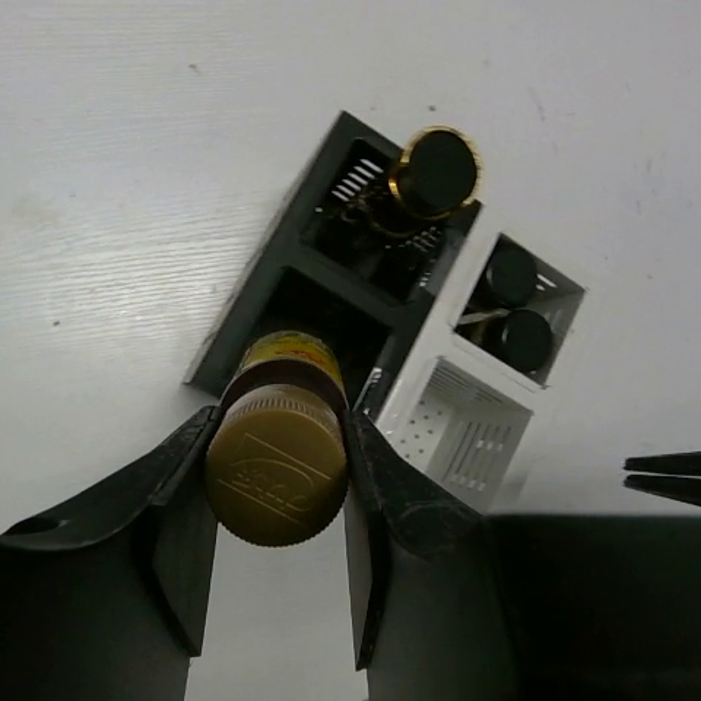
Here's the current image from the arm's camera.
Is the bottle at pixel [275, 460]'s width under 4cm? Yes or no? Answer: Yes.
